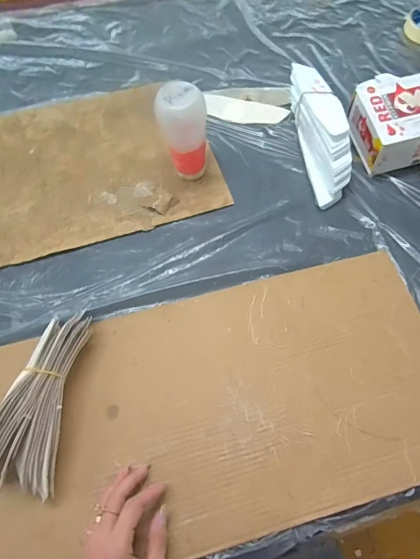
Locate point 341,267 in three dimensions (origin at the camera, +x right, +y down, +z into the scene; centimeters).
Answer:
(17.9, -1.6, 53.1)

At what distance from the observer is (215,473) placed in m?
0.411

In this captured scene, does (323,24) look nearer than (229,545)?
No

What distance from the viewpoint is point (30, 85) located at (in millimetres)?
729

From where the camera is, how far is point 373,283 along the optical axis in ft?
1.687

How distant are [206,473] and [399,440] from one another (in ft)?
0.712

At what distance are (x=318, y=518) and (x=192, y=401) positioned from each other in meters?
0.183

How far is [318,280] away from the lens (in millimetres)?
522

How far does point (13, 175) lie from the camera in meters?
0.624

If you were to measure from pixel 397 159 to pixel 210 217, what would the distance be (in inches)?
11.28

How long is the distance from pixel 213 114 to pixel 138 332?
388 millimetres

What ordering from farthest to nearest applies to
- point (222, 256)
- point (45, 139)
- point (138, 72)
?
point (138, 72), point (45, 139), point (222, 256)

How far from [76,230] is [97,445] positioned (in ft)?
0.971

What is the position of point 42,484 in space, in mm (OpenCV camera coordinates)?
(-170, 208, 390)

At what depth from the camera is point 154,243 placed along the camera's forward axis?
56.4 cm

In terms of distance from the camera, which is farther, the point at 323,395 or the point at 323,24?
the point at 323,24

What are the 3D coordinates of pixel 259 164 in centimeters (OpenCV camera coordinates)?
(7.8, -17.5, 62.4)

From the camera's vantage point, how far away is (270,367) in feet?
1.526

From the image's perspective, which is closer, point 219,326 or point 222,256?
point 219,326

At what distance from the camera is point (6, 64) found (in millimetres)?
748

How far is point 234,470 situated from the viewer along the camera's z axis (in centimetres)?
41.2

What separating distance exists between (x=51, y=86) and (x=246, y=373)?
23.93 inches

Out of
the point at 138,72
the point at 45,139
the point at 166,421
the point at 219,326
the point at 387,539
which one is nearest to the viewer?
the point at 166,421
